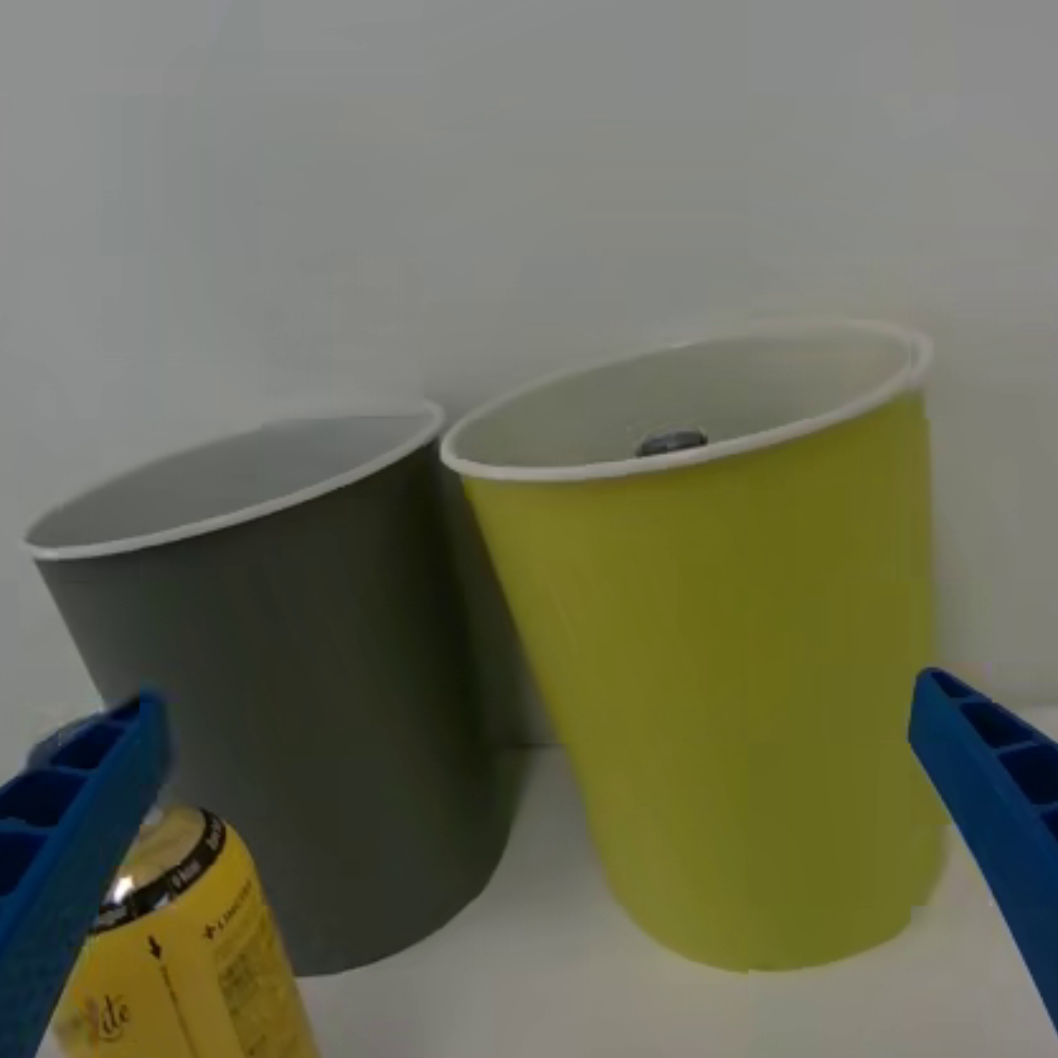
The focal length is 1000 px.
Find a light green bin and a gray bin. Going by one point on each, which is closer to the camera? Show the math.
Light green bin: at (729, 648), depth: about 35.4 cm
Gray bin: at (295, 673), depth: about 41.0 cm
Comparison: 35.4 < 41.0
Closer: light green bin
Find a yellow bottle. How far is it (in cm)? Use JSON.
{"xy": [189, 1038], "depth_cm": 26.4}
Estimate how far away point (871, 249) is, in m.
0.476
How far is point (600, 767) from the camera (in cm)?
40.8
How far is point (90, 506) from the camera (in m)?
0.507
